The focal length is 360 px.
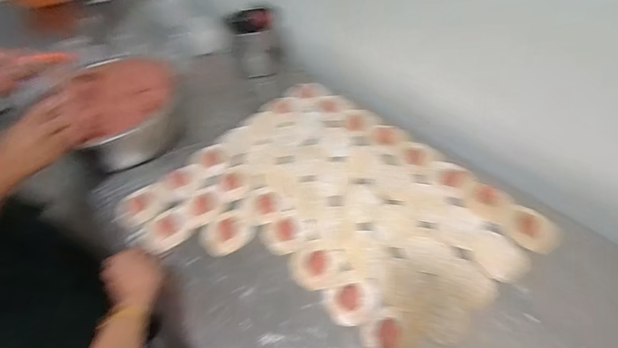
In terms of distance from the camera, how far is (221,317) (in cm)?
54.8

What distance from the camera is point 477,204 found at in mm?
658

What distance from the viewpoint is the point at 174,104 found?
30.47 inches

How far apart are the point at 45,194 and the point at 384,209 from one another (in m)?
0.695

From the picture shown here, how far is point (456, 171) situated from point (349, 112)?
27.4 cm

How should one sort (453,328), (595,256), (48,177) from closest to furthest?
(453,328) → (595,256) → (48,177)

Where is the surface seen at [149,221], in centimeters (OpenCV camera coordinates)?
(-29.7, 8.8, 66.4)

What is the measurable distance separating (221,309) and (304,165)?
321 millimetres

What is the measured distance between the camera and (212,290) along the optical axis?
1.888 ft

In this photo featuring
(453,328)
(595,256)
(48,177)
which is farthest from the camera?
(48,177)

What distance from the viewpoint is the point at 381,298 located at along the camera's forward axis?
56.4cm

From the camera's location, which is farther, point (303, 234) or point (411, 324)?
point (303, 234)

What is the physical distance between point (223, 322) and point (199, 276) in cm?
9.2

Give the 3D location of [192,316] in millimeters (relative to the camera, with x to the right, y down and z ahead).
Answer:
(-179, 217, 545)

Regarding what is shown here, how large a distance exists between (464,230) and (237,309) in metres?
0.411

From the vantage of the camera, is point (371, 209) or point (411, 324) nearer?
point (411, 324)

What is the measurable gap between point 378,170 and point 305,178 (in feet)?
0.494

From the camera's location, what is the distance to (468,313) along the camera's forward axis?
0.535 metres

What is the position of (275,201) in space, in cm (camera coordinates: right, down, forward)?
(-6.5, 5.4, 69.0)

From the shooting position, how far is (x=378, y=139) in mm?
779

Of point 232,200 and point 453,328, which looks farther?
point 232,200

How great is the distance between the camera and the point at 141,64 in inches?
30.63

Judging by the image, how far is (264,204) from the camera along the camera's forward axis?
2.251ft
